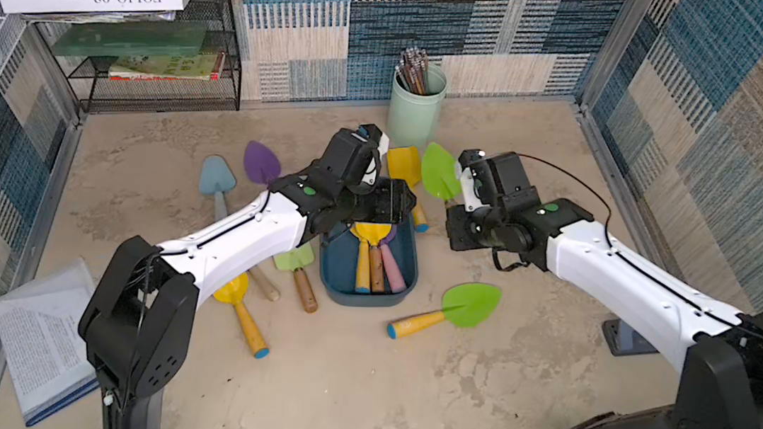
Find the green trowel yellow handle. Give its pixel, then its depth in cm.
(466, 305), 92.8 cm
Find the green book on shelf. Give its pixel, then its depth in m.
(77, 41), 1.007 m
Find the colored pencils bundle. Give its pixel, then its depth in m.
(412, 66), 1.052 m
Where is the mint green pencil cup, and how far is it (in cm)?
(415, 119), 109.1 cm
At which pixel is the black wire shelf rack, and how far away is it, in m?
(187, 61), 1.038 m
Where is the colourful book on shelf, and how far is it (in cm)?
(191, 66), 102.6 cm
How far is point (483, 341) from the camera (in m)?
0.897
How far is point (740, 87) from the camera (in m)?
0.828
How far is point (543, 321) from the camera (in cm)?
91.3
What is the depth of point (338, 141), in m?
0.691
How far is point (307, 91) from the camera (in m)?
1.248
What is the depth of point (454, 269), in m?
0.971
